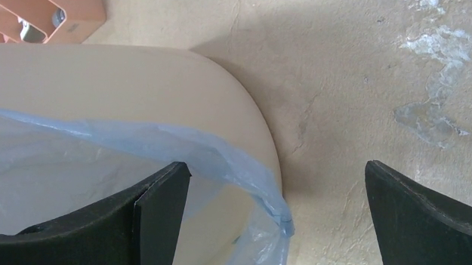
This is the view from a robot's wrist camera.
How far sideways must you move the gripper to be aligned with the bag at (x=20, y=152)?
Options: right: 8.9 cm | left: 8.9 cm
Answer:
left: 8.9 cm
